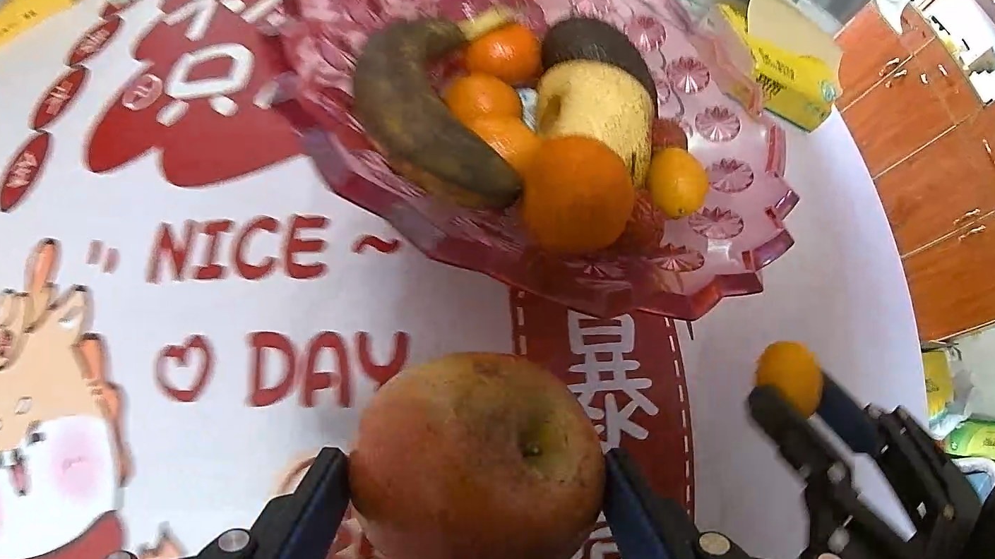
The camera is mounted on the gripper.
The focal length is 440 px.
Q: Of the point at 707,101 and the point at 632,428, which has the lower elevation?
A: The point at 632,428
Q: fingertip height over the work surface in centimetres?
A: Around 5.0 cm
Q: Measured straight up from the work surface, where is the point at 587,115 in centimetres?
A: Around 6.3 cm
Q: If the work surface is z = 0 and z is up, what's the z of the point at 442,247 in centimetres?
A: Around 7.1 cm
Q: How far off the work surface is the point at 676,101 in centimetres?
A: Around 3.0 cm
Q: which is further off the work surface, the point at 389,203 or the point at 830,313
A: The point at 389,203
